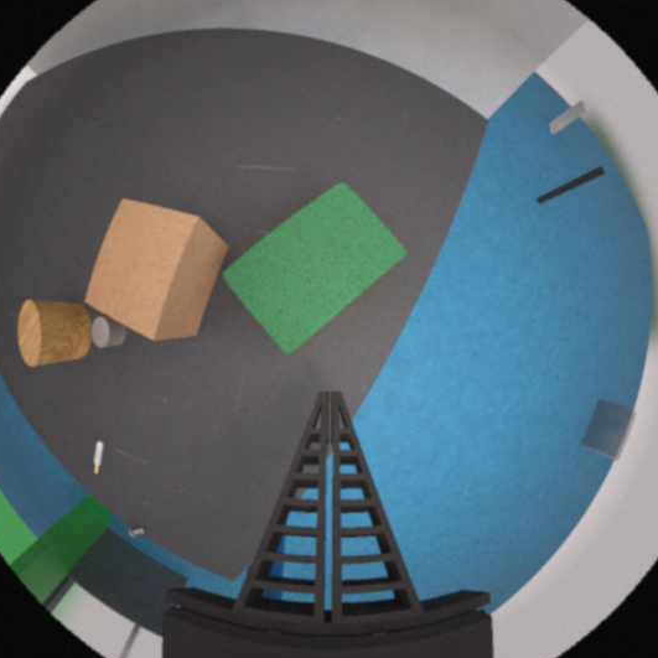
<question>Is the sponge near [312, 265] set back farther from the camera than point [289, 395]? Answer in JSON.</question>
<answer>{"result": false}</answer>
<question>How far is the plug near [98, 454] from where the picture was taken? (in centimeters) No need to be exact. Answer in JSON.</question>
<answer>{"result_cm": 15}</answer>
<question>camera distance: the cylinder near [108, 332] less than point [584, 383]? Answer in JSON.</question>
<answer>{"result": true}</answer>
<question>What distance separates the box near [156, 270] from the camera? (in centimeters) No need to be exact. Answer in JSON.</question>
<answer>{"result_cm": 11}</answer>
<question>Given point [429, 424] and point [259, 57], return the one closer to the camera. Answer in JSON.</question>
<answer>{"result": "point [259, 57]"}</answer>
<question>What depth would a depth sensor at the camera report for point [124, 148]? (in centimeters) No need to be exact. Answer in JSON.</question>
<answer>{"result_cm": 15}</answer>
